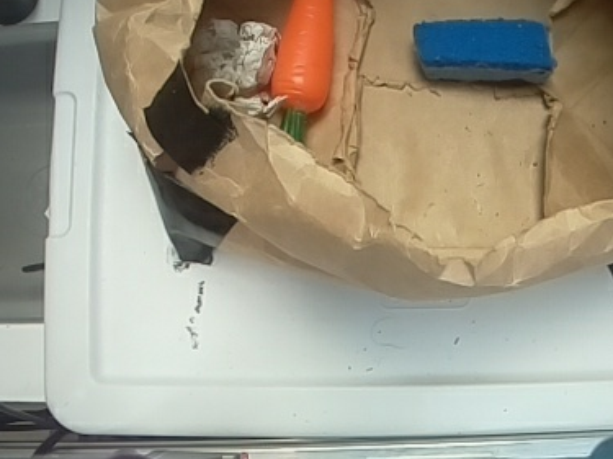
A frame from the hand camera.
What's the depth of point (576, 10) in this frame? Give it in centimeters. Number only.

28.9

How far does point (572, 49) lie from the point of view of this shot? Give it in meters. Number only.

0.288

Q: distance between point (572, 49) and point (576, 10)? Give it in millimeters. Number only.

22

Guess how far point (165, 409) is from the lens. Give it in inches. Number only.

11.1

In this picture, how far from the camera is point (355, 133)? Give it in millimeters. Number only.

293

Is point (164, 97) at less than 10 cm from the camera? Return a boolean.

false

